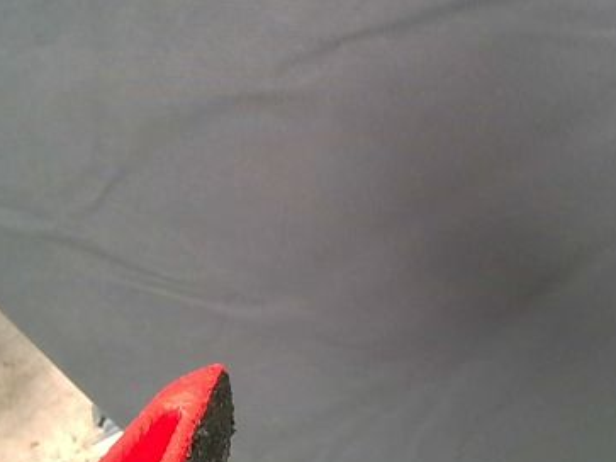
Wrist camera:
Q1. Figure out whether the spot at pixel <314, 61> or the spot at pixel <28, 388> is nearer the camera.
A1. the spot at pixel <314, 61>

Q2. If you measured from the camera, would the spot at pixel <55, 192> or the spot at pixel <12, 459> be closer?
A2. the spot at pixel <55, 192>

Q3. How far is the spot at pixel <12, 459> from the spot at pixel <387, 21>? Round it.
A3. about 194 cm

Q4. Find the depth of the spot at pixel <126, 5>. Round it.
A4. about 24 cm

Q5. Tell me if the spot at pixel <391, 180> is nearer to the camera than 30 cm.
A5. yep

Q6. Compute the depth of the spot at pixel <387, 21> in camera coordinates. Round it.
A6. about 23 cm

